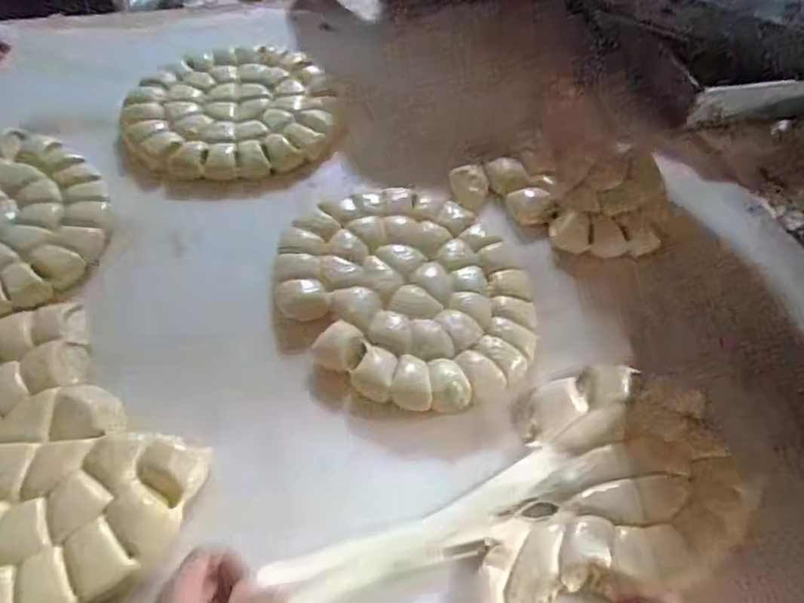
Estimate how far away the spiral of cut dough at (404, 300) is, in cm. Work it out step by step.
Edges: (271, 297), (531, 297)
Real size ≈ 27.2 cm
Apparent size = 531 - 271 = 260 px
Focal length ≈ 600 px
Depth = focal length * real size / apparent size = 600 * 27.2 / 260 = 62.8 cm
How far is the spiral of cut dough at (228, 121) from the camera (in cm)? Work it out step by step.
Edges: (119, 122), (337, 108)
Real size ≈ 28.6 cm
Apparent size = sqrt((337 - 119)^2 + (122 - 108)^2) = 218 px
Depth = focal length * real size / apparent size = 600 * 28.6 / 218 = 78.7 cm
